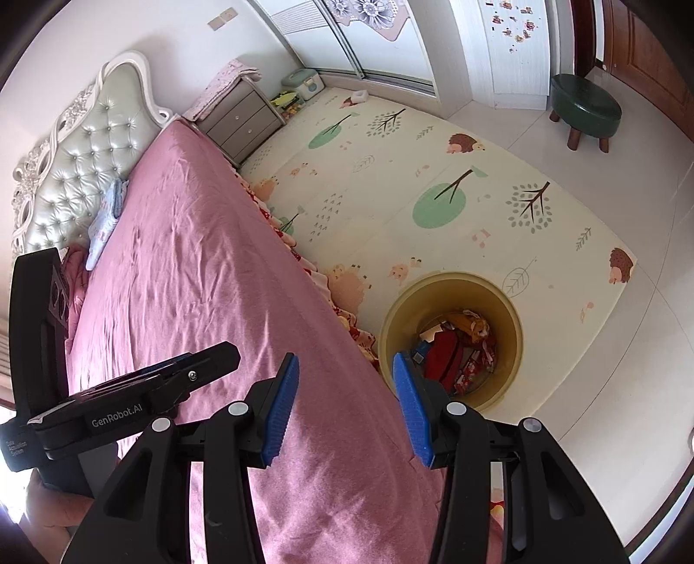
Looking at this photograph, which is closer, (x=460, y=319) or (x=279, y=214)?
(x=460, y=319)

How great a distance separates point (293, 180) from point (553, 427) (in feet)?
4.620

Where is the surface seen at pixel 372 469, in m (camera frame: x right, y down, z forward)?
(0.029, 0.187, 0.235)

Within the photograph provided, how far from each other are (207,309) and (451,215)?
767mm

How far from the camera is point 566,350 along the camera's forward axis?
0.541 meters

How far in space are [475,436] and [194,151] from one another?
1074mm

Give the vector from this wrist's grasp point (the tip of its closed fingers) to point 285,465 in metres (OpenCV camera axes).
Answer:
(-0.070, 0.162, 0.122)

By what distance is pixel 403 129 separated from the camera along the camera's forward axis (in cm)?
101.7

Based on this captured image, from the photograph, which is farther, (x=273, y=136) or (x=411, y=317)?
(x=273, y=136)

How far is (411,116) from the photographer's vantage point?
102.7 centimetres

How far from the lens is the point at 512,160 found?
30.15 inches

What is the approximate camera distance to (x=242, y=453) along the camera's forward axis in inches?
2.59

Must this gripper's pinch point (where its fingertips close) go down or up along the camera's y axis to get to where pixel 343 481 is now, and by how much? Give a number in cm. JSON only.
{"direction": "down", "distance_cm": 15.8}

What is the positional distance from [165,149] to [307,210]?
776mm

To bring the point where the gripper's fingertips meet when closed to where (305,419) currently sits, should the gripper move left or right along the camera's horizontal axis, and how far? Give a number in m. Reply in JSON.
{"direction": "left", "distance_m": 0.044}

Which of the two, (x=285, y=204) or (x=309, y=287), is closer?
(x=309, y=287)

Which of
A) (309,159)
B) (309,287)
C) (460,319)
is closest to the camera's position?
(309,287)

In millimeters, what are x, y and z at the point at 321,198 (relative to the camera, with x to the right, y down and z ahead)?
(-99, -391, 1062)

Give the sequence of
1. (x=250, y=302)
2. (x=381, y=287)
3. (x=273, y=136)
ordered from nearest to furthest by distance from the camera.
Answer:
1. (x=250, y=302)
2. (x=381, y=287)
3. (x=273, y=136)

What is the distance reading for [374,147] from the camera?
1046 millimetres

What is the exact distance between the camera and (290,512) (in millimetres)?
224

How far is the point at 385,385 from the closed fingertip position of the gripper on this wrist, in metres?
0.364

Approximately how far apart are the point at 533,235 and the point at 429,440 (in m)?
0.854

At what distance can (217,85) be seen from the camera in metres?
1.123

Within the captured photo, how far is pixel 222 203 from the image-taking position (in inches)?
21.07

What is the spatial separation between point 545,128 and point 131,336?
1.639 metres

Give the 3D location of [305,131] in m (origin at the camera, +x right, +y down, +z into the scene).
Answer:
(-0.227, -0.915, 1.309)
